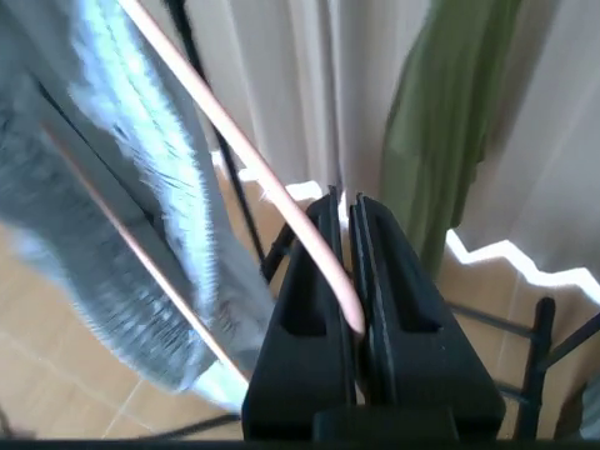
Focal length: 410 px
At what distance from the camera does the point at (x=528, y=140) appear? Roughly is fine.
In camera coordinates, the point at (x=528, y=140) has a depth of 0.76 m.
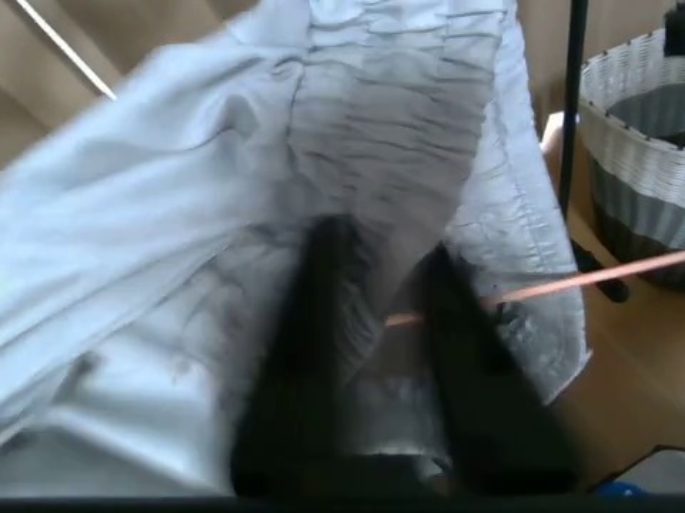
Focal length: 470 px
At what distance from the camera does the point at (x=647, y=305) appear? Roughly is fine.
In camera coordinates, the point at (x=647, y=305) has a depth of 1.03 m.
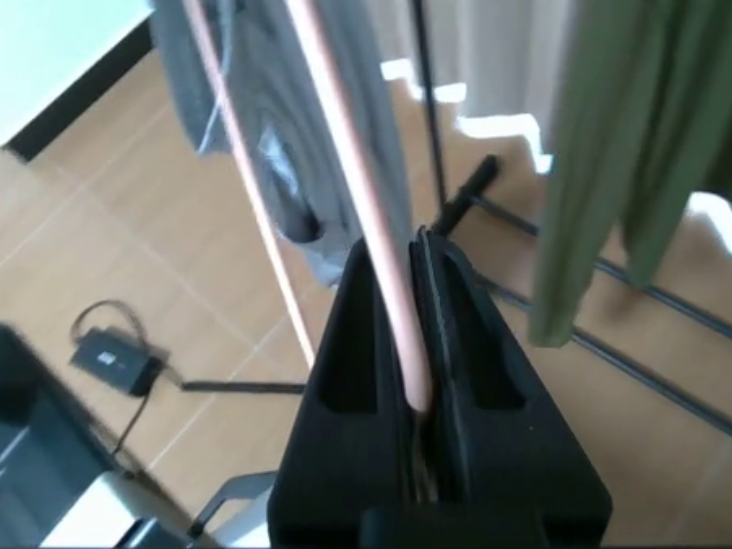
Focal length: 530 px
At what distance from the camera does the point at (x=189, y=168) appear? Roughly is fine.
In camera coordinates, the point at (x=189, y=168) has a depth of 1.44 m.
